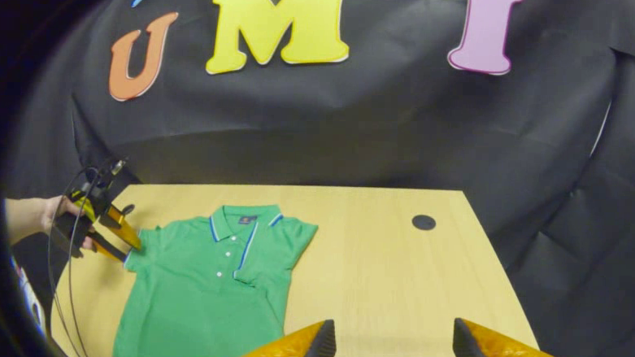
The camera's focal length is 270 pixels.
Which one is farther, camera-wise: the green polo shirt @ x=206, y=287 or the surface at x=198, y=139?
surface at x=198, y=139
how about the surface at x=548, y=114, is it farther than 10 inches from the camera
yes
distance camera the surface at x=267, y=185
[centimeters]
73
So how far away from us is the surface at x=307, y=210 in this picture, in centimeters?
61
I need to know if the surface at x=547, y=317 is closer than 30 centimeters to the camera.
no
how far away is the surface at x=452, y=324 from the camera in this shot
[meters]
0.29
